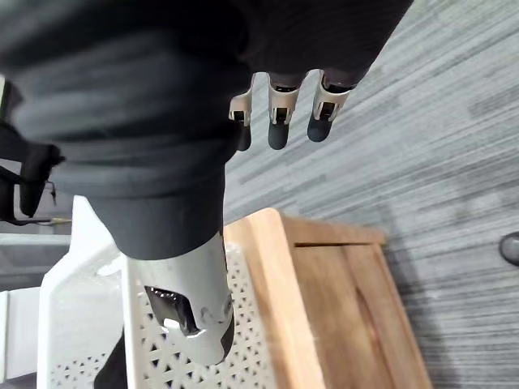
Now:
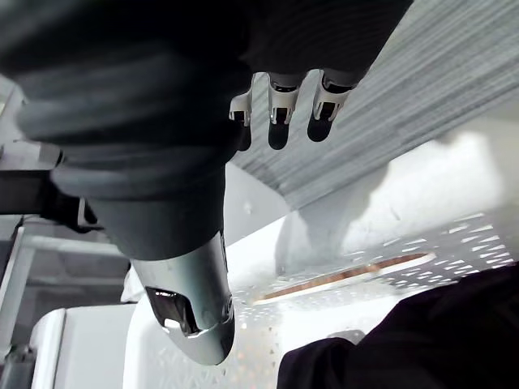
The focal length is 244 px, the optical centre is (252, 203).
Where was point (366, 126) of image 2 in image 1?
hidden
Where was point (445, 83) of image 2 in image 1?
hidden
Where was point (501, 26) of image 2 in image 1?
[375, 61]
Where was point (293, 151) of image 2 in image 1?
hidden
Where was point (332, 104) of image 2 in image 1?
on the gripper
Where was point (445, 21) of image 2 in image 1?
hidden
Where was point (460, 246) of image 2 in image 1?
hidden
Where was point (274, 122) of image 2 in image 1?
on the gripper
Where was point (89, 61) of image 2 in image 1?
on the gripper
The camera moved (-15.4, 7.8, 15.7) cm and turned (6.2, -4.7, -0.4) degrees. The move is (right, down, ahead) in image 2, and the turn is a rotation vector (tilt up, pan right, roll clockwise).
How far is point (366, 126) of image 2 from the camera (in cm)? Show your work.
Match in image 1: hidden, so can't triangulate
Estimated depth ≈ 70.1 cm
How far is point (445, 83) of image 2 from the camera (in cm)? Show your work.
Match in image 1: hidden, so can't triangulate
Estimated depth ≈ 57.0 cm
